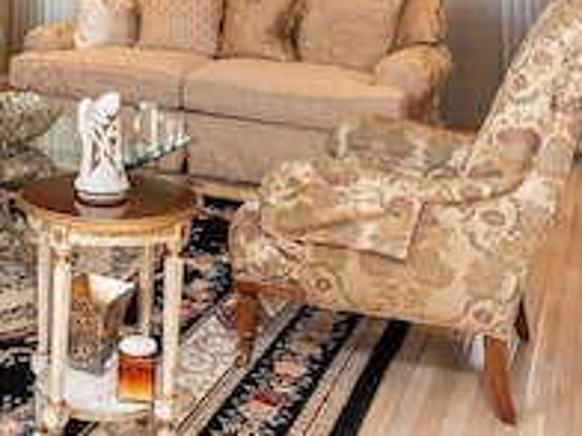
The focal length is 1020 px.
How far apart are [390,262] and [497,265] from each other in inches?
10.3

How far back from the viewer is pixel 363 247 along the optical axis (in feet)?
9.18

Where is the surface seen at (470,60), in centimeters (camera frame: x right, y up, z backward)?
(112, 102, -677)

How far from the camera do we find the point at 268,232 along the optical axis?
293 centimetres

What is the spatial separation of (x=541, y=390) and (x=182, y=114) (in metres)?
2.68

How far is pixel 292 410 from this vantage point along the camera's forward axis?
2786mm

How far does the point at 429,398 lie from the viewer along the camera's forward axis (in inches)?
116

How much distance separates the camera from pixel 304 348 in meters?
3.18

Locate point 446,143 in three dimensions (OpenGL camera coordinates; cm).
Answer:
(49, 25, -347)

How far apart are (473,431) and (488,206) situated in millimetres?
569

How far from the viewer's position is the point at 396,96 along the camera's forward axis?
4.92 metres

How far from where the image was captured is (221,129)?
203 inches

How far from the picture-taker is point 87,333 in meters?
2.40

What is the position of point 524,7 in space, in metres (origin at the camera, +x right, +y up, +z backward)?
(1.40, 1.32, -6.57)

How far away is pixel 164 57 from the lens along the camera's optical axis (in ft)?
18.2
